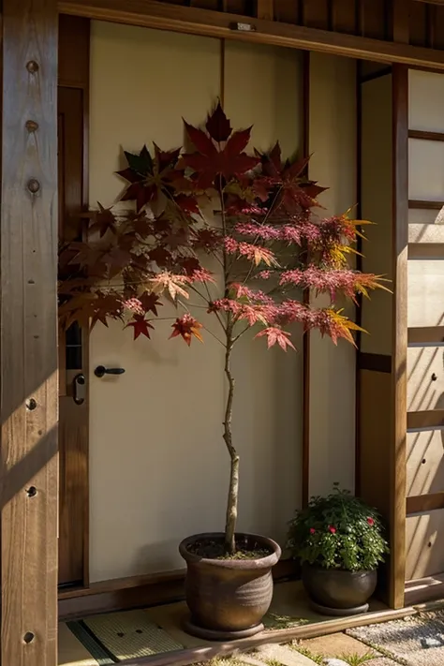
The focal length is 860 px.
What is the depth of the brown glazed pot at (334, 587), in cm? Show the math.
Edges: (302, 581), (376, 585)
Real size ≈ 31.2 cm
Size in pixels = sqrt((376 - 302)^2 + (585 - 581)^2) = 74 px
Depth = focal length * real size / size in pixels = 860 * 31.2 / 74 = 362.6 cm
